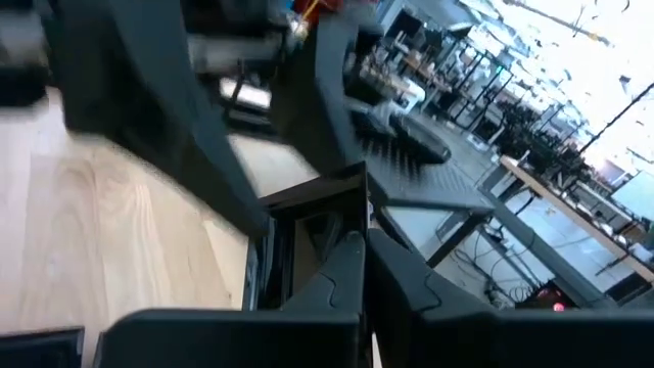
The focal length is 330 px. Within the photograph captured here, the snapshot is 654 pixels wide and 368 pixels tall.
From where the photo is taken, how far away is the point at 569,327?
0.035 meters

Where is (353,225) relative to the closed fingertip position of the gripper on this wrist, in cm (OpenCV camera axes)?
(-0.2, -0.4, 1.2)

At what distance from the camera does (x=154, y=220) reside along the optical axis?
12.65 inches

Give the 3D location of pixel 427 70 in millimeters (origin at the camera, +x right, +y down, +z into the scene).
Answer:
(1396, -1628, 4646)

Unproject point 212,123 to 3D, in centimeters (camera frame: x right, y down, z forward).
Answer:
(-3.7, -2.0, 10.5)

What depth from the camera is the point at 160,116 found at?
4.06 inches

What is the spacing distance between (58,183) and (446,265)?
251.2 centimetres

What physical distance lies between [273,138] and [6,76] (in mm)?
487

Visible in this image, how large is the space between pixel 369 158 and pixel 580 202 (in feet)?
9.334

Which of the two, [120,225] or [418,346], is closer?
[418,346]

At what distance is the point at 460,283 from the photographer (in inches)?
92.47

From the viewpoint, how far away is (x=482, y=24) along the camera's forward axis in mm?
4303

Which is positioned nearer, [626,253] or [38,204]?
[38,204]

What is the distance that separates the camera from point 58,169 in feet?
1.009

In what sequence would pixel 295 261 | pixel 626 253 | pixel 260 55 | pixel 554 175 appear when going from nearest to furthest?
pixel 295 261, pixel 260 55, pixel 626 253, pixel 554 175

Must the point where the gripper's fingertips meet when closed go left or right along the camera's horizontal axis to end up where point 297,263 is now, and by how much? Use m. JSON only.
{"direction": "left", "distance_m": 0.023}

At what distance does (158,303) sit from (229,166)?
0.214 m

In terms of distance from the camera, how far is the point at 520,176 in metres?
2.372

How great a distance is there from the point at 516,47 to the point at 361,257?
5.082m

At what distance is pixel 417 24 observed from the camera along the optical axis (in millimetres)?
4444

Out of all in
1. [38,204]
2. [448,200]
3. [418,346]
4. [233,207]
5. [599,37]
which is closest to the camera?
[418,346]

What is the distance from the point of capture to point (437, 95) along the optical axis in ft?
15.405

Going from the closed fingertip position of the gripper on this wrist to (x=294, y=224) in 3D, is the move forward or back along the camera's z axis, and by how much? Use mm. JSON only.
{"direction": "forward", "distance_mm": 27}

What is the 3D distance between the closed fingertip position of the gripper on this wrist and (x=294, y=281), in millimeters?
37

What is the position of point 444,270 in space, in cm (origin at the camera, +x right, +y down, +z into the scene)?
(83.3, 61.0, 238.1)

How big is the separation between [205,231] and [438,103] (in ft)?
15.924

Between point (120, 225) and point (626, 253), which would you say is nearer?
point (120, 225)
